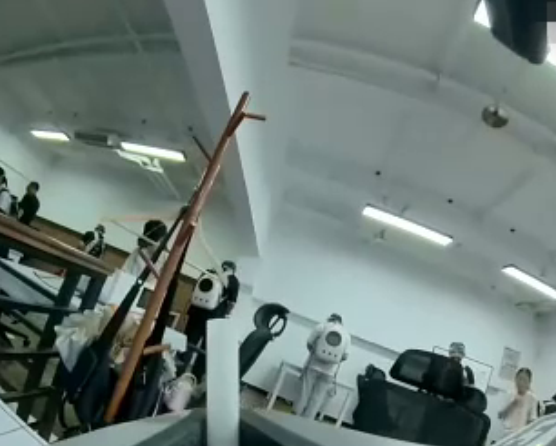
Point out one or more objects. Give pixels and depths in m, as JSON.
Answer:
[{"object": "thin white straw", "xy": [224, 417], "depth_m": 0.073}]

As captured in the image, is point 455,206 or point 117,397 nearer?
point 117,397

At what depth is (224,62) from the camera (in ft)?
4.610

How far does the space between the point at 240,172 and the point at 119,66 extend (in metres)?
2.462

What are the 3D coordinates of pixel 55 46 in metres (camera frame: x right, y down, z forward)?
(-2.764, -2.563, 2.736)

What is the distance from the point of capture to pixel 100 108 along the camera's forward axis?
12.896 ft

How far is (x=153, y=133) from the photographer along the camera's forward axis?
4307 millimetres

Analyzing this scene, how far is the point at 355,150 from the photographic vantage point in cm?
353.0

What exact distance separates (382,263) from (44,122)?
6.950 metres

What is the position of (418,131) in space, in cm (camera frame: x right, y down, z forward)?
(151.7, -99.6, 293.7)

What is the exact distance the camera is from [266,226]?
4202 mm

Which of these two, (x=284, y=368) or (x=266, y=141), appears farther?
(x=284, y=368)

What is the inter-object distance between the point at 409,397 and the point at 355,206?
3.469 m

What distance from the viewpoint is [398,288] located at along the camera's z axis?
4.347 m

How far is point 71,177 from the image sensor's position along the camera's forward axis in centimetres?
482.2

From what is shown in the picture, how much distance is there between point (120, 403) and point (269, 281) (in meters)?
3.826

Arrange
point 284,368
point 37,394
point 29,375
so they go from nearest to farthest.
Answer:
1. point 37,394
2. point 29,375
3. point 284,368

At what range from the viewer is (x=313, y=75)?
9.032ft
